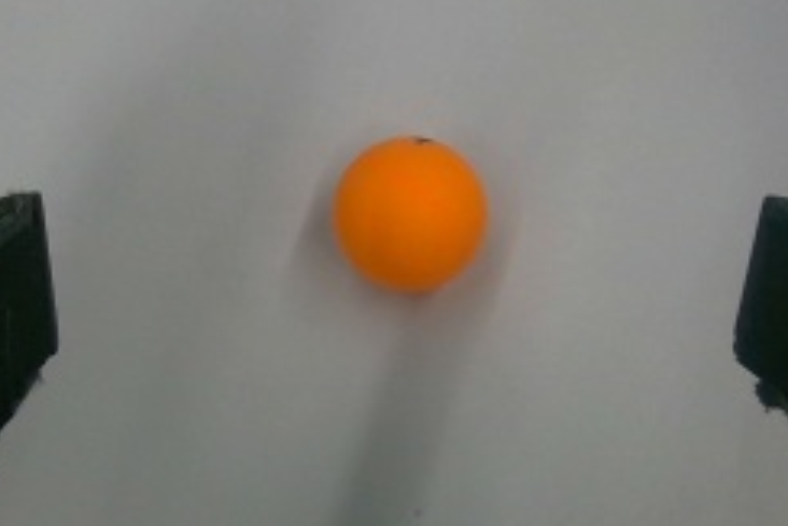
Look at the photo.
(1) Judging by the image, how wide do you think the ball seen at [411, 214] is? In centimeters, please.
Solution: 4.0cm
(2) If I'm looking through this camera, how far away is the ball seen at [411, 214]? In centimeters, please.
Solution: 17.3cm
